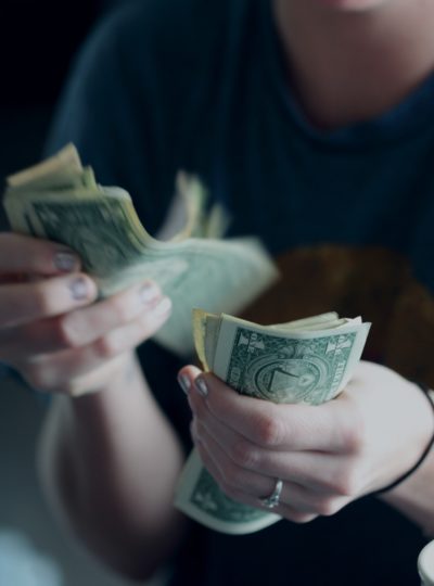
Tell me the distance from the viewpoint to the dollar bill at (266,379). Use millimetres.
519mm
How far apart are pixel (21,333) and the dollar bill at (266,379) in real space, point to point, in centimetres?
15.8cm
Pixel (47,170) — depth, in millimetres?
551mm
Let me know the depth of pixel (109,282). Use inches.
23.6in
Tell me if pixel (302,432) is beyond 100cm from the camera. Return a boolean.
false
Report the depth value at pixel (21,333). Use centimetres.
61.7cm
